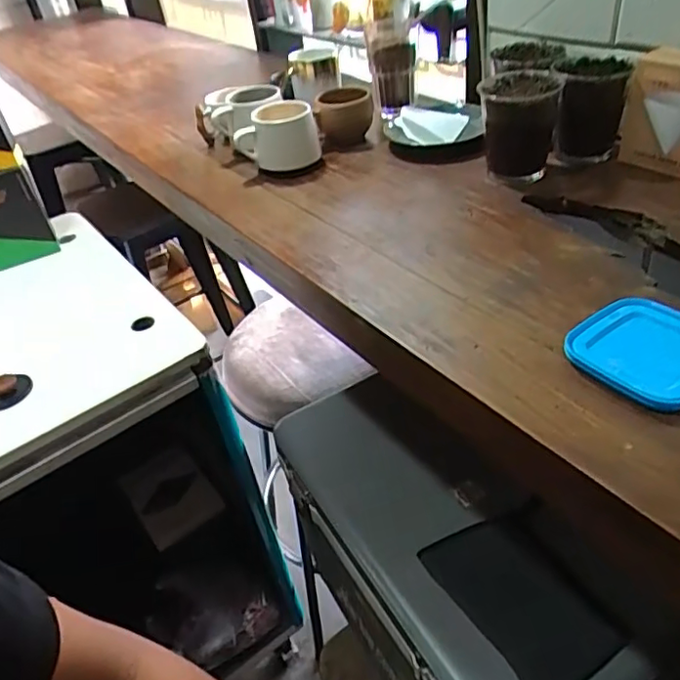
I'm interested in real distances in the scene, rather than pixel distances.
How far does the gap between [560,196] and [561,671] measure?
0.472 m

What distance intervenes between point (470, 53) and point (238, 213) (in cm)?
45.8

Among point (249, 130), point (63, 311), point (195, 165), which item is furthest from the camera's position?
point (63, 311)

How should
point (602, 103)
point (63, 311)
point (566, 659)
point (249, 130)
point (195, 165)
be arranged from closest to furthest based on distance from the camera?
point (566, 659), point (602, 103), point (249, 130), point (195, 165), point (63, 311)

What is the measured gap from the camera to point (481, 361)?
0.473 meters

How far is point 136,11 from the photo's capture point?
209.8cm

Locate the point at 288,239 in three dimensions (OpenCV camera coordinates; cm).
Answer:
(-5.7, -11.0, 65.6)

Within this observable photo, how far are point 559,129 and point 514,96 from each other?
7.7cm

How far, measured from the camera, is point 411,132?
0.823 metres

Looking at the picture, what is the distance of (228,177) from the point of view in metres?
0.825

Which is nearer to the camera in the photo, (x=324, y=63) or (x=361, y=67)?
(x=324, y=63)

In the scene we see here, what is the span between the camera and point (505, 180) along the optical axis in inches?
27.50

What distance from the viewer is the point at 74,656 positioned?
0.294 metres

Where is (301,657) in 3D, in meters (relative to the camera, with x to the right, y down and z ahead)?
(-0.091, 0.750, 1.407)

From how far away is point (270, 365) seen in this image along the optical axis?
103.5 cm

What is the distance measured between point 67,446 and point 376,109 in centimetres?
63.8

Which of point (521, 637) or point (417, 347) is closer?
point (417, 347)

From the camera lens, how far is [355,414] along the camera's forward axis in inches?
32.19

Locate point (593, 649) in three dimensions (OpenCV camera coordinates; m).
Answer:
(0.236, 0.288, 0.554)

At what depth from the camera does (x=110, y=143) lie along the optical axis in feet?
3.445

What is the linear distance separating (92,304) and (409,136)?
0.589 m

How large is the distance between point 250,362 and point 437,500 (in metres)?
0.478

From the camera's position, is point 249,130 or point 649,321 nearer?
point 649,321
